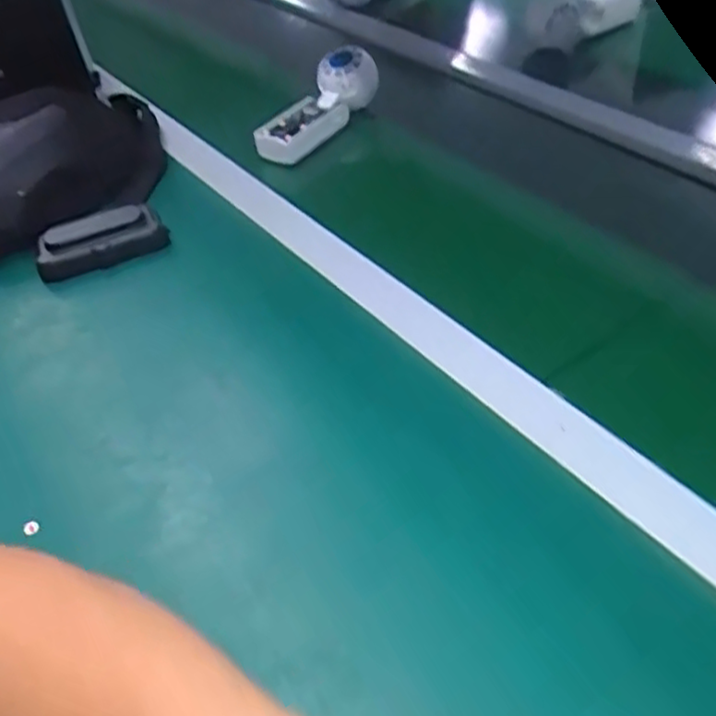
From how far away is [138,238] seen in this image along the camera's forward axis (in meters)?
0.613

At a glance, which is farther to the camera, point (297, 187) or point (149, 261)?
point (297, 187)

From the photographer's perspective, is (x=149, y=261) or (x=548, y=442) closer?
(x=548, y=442)

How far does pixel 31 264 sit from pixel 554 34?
65.8cm

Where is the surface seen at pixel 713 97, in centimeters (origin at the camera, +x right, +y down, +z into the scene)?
(55.0, -40.3, 110.8)

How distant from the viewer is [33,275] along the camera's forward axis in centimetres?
59.5

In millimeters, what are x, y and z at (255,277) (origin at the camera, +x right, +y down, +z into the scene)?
(-97, -76, 677)

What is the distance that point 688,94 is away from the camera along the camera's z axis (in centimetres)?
111.2

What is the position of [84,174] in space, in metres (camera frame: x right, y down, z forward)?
(-0.224, -0.150, 0.586)

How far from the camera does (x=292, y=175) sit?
0.750 metres

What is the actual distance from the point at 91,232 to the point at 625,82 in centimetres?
84.6

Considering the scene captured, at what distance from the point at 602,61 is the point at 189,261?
25.13 inches

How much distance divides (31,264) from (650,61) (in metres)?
0.921

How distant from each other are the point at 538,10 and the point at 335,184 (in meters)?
0.333

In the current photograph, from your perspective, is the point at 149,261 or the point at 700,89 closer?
the point at 149,261

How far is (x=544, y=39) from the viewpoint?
0.870m

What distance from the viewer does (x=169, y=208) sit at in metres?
0.673

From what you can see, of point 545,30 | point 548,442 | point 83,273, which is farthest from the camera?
point 545,30

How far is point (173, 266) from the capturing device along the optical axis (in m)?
0.633

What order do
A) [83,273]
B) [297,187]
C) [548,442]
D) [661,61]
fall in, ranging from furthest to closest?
[661,61] > [297,187] > [83,273] > [548,442]

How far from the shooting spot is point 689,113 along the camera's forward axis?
44.53 inches

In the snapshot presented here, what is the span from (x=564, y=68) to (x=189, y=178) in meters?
0.517

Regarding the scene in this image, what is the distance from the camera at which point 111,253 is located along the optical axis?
0.606 meters
